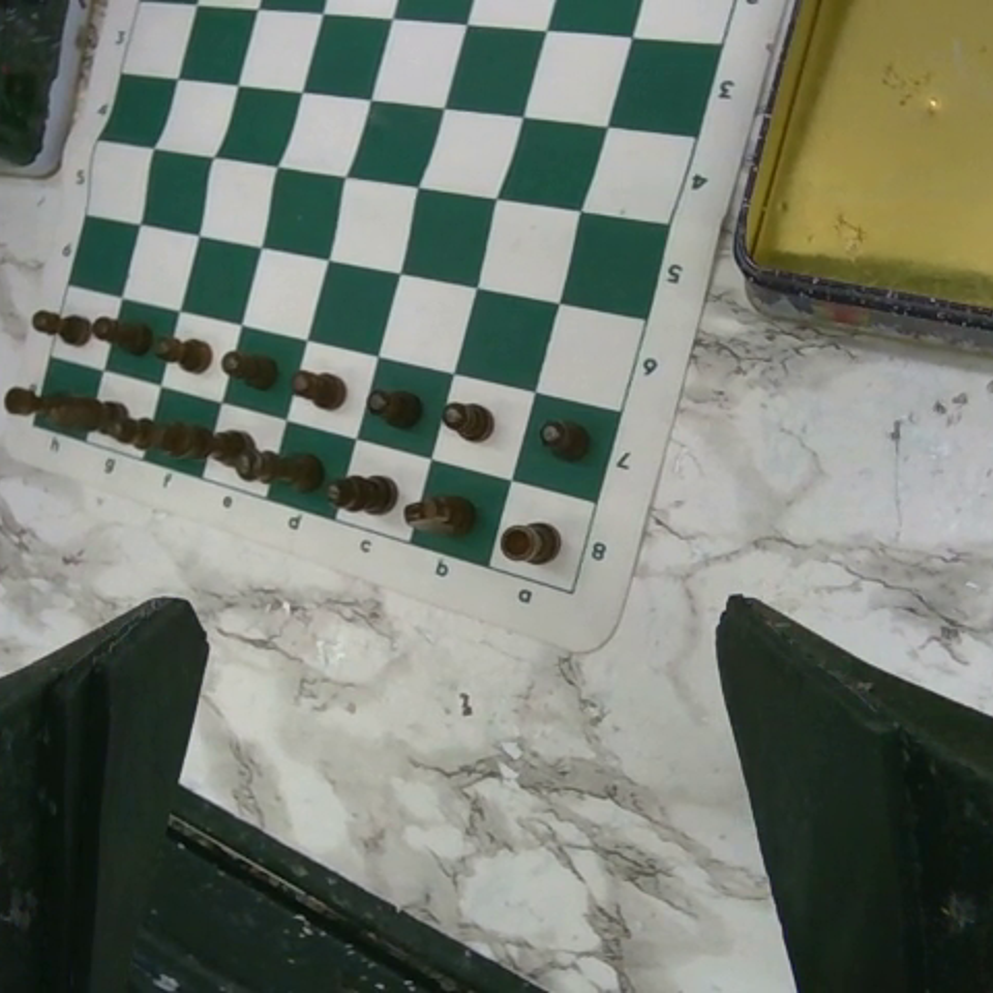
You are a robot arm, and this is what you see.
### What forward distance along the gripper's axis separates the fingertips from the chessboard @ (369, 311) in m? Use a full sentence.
Along the gripper's pointing direction, the chessboard @ (369, 311) lies ahead of the fingertips by 0.236 m.

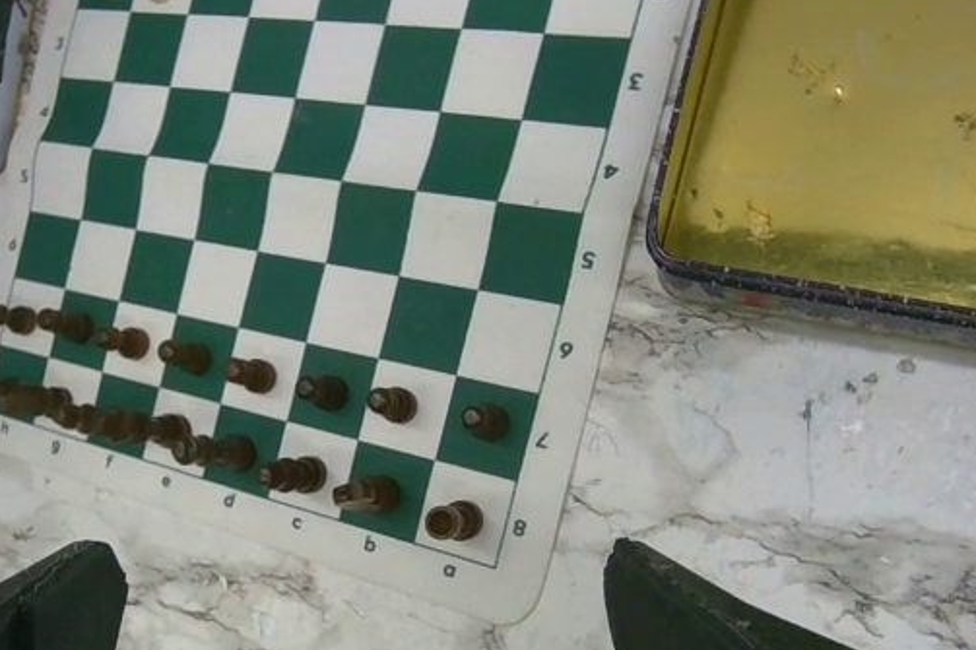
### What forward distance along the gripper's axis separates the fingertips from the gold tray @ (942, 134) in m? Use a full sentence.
Along the gripper's pointing direction, the gold tray @ (942, 134) lies ahead of the fingertips by 0.191 m.

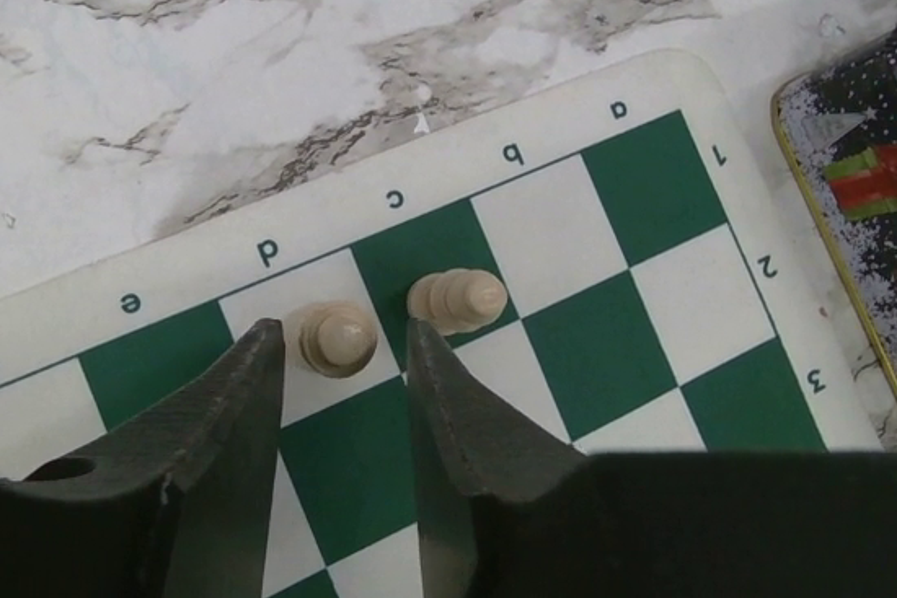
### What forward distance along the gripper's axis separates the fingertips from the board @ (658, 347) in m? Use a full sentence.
Along the gripper's pointing direction, the board @ (658, 347) lies ahead of the fingertips by 0.026 m.

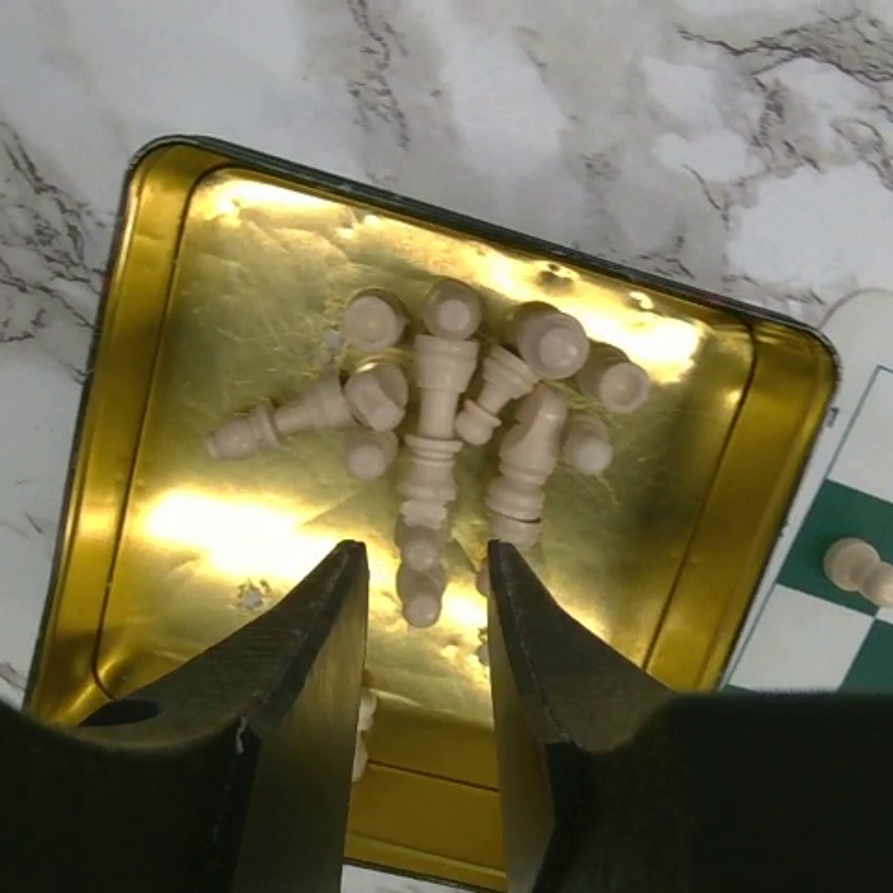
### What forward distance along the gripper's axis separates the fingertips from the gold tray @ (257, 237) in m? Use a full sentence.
Along the gripper's pointing direction, the gold tray @ (257, 237) lies ahead of the fingertips by 0.112 m.

